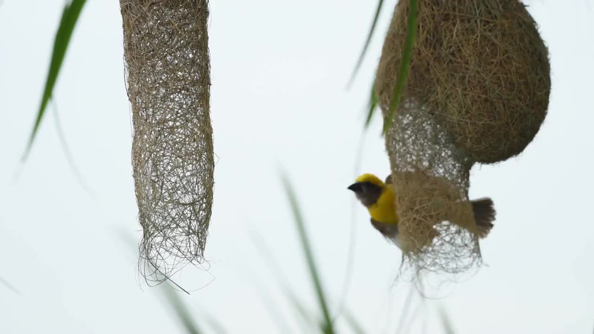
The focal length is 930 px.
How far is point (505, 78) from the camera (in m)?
0.766
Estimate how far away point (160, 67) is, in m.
0.854
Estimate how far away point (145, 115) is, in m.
0.863
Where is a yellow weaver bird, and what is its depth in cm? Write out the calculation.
Location: (389, 216)
Edges: (347, 188), (492, 221)
Size in pixels = √((492 - 347)² + (221 - 188)²) = 149 px
Actual size ≈ 14.0 cm
Depth = focal length × actual size / size in pixels = 930 × 14.0 / 149 = 87.4 cm
